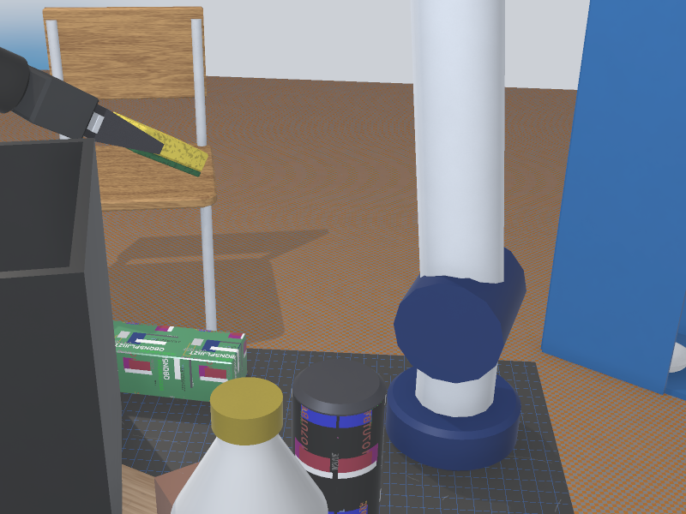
[request] How far does the point at (57,473) lie from the point of view of this shot in centimeters?
[reply] 48.1 cm
[request] How far does the point at (12,437) lie from the point of view of this shot in centimeters?
[reply] 46.5 cm
[request] How far does the point at (484,406) lie from the point of view of this shot in centimeters?
[reply] 65.2 cm
[request] How far does the point at (53,436) lie from the point of view of this shot in centimeters?
[reply] 47.0 cm
[request] How far does the point at (64,454) lie from the point of view of this shot in centimeters?
[reply] 47.7 cm
[request] How far does the point at (302,314) lie from the point of view of this shot in centimeters?
[reply] 267.9 cm
[request] Camera distance of the point at (596,232) in centimeters?
[reply] 229.8 cm
